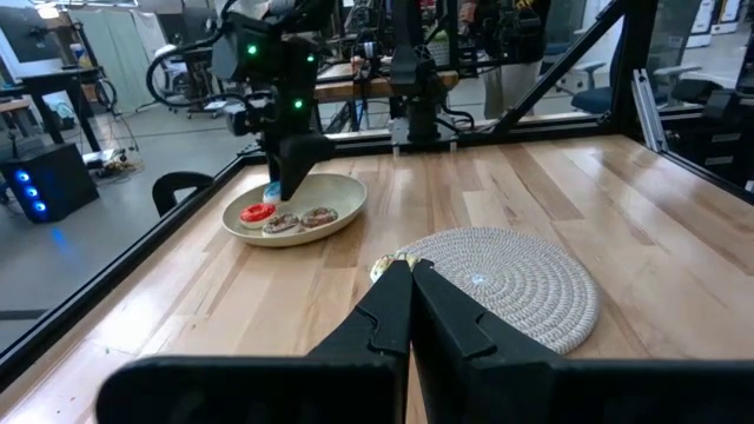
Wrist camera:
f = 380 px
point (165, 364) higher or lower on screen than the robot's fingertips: lower
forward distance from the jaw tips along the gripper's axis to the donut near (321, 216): 38.2 cm
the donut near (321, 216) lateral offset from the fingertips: 9.0 cm left
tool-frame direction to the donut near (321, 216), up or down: down
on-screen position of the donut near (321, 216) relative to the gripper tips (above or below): above
